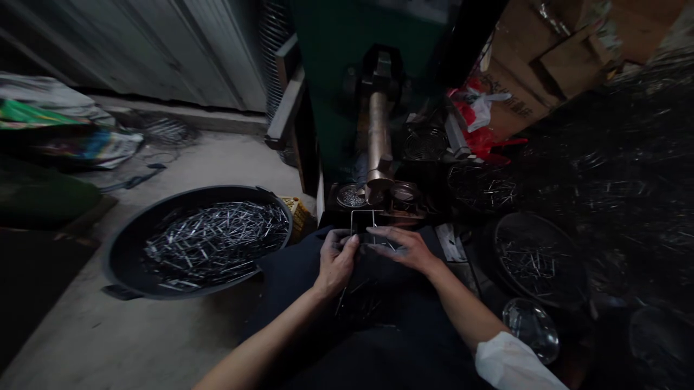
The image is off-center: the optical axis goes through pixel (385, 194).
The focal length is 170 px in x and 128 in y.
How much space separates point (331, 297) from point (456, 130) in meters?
0.502

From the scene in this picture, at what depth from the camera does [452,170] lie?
2.637 feet

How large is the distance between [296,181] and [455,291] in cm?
114.1

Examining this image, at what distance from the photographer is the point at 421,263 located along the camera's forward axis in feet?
1.000

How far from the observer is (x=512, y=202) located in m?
0.743

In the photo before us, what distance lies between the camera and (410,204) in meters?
0.892

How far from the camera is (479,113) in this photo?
1.858ft

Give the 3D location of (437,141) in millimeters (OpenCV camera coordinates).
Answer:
(169, -228, 550)

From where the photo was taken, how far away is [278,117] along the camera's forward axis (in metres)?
0.326

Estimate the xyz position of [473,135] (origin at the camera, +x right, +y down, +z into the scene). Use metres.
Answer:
(0.424, -0.376, 0.815)

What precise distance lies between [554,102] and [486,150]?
0.411 m

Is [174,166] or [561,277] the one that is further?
[174,166]

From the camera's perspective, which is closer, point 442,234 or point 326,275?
point 326,275

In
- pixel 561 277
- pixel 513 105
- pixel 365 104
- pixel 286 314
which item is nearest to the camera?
pixel 286 314

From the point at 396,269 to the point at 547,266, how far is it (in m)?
0.610

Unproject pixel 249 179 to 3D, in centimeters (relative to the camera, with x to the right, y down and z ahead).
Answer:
(-82.3, -12.2, 103.6)

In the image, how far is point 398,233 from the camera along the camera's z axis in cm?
30.8

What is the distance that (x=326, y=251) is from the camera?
294 millimetres

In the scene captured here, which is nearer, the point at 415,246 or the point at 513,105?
the point at 415,246

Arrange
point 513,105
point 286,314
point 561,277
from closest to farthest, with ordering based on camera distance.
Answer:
point 286,314, point 561,277, point 513,105

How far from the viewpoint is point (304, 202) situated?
104.8cm

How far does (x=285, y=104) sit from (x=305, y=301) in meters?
0.474

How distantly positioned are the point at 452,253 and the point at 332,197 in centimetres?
67.5
